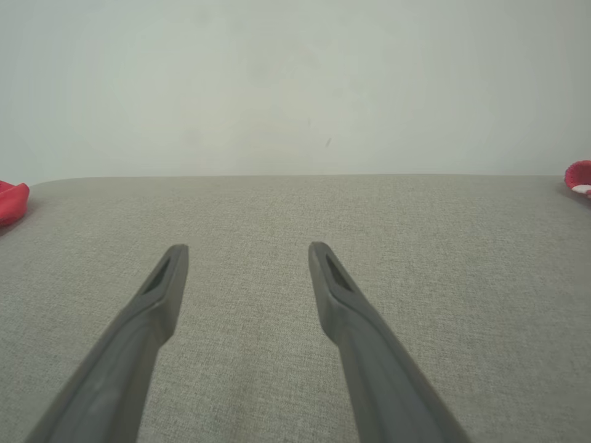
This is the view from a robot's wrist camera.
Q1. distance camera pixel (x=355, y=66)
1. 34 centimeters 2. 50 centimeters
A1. 2

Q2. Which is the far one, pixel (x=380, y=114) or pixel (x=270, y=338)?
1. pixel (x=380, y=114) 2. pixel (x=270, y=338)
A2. 1

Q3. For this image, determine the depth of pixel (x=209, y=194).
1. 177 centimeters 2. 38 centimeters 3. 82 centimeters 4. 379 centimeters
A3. 2

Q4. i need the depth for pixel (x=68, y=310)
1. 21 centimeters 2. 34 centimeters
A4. 1

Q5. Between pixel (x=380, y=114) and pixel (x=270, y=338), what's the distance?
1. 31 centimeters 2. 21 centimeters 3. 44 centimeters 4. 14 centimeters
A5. 3

